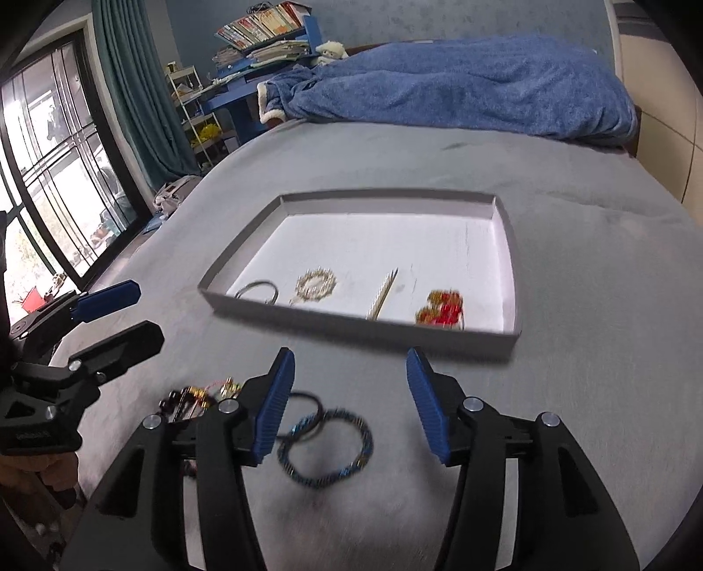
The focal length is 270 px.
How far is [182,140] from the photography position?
5.172 ft

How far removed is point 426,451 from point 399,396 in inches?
1.77

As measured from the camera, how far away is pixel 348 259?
0.287 metres

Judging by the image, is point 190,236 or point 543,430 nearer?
point 543,430

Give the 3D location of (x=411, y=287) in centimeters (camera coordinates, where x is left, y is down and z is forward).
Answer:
(-5.7, -0.1, 24.2)

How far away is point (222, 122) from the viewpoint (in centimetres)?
173.3

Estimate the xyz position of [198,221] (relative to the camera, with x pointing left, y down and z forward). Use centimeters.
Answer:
(29.4, -13.1, 46.1)

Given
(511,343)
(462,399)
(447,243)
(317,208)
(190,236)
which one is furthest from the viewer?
(190,236)

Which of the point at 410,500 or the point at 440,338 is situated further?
the point at 440,338

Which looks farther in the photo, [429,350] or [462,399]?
[429,350]

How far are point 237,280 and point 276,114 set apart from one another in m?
0.870

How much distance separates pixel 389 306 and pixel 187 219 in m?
0.481

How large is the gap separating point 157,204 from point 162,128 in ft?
2.168

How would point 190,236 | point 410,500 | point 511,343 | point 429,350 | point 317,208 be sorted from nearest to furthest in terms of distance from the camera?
point 410,500 < point 511,343 < point 429,350 < point 317,208 < point 190,236

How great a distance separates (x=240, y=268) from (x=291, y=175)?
305 mm

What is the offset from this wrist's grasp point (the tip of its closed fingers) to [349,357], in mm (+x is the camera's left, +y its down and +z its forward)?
(0, 17, 76)

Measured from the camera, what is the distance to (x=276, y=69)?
1.005m

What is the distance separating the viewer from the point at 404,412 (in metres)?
0.166

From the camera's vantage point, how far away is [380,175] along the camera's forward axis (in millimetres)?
440

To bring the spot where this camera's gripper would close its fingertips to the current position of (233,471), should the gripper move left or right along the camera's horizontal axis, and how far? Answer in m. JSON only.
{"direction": "left", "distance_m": 0.029}

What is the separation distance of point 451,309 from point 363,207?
0.187m

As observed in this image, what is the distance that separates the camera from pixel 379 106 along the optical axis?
763 mm

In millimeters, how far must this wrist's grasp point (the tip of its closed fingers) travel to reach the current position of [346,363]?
77

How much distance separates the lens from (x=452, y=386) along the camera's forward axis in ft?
0.286

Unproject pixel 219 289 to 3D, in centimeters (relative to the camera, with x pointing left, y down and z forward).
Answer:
(14.4, 0.1, 27.8)

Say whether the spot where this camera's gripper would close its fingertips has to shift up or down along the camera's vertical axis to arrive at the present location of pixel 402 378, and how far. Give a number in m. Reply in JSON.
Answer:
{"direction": "down", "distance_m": 0.029}

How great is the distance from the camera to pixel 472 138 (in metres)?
0.547
